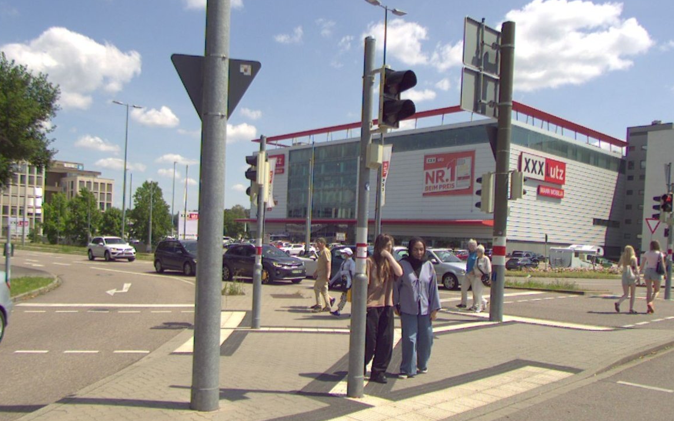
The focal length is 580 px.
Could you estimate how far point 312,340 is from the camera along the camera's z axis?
9283 millimetres

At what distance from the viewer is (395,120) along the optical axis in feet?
19.2

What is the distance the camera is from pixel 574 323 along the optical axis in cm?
1235

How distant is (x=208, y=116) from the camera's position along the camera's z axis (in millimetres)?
5161

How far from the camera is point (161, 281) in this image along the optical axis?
2162cm

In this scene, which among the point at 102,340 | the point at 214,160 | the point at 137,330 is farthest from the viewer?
the point at 137,330

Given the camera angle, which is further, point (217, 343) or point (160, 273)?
point (160, 273)

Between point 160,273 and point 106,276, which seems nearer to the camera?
point 106,276

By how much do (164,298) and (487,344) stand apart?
9492 mm

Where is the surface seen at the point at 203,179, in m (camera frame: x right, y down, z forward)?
(-1.19, -0.27, 5.13)

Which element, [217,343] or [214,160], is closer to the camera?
[214,160]

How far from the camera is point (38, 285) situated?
17260 mm

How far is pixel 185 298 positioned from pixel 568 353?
1026cm

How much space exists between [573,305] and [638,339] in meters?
6.36

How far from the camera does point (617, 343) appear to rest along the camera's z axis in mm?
9157

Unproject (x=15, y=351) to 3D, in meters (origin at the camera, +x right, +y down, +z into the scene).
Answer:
(-4.45, 1.87, 7.58)

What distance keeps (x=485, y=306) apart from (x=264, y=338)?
7425 millimetres

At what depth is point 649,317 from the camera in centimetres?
1362

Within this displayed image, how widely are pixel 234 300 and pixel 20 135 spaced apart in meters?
17.2

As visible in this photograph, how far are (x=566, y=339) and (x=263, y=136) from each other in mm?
6099

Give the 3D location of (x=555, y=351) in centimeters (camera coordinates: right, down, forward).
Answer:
(304, 192, 848)

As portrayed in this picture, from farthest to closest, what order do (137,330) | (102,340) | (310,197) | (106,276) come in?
(310,197), (106,276), (137,330), (102,340)

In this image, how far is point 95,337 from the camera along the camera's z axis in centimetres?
895
